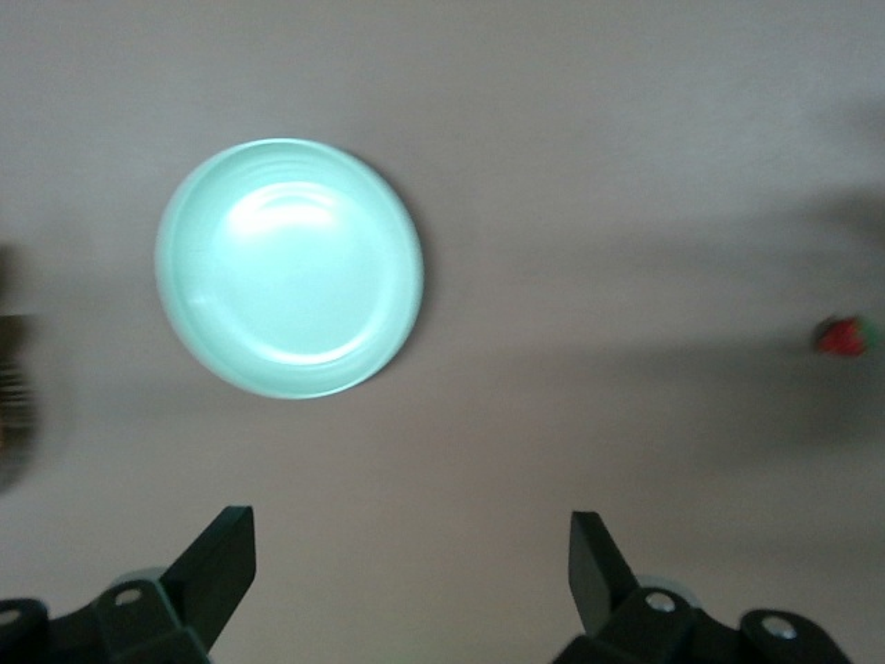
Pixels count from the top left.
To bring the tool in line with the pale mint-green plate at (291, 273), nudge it left.
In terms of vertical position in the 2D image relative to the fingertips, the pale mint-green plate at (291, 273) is further up.
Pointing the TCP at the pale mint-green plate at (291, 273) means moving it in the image up.
